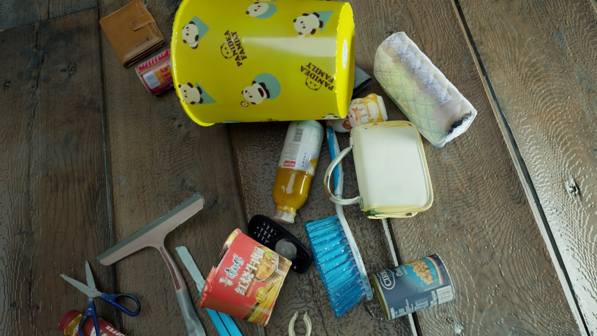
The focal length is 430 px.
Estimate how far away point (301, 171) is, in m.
0.728
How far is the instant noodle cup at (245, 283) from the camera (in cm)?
69.1
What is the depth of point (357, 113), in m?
0.752
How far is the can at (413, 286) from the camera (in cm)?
68.0
